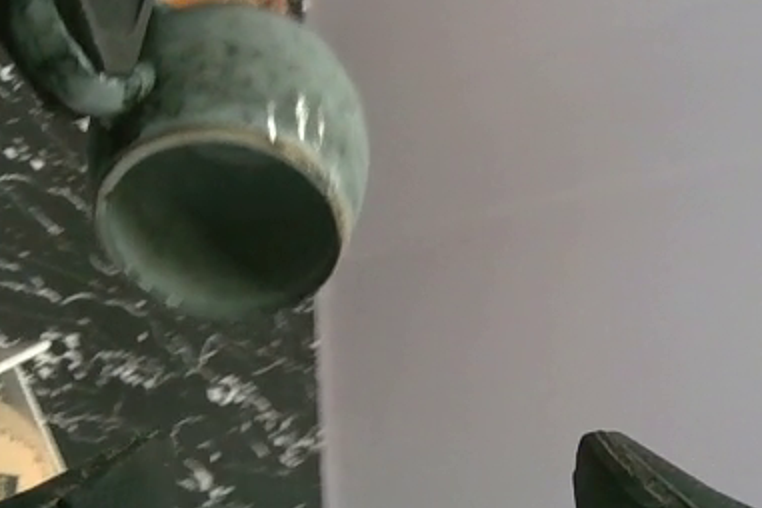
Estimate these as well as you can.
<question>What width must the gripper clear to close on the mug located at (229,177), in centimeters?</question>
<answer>~7.5 centimeters.</answer>
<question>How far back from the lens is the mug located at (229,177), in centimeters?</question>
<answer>~28.4 centimeters.</answer>
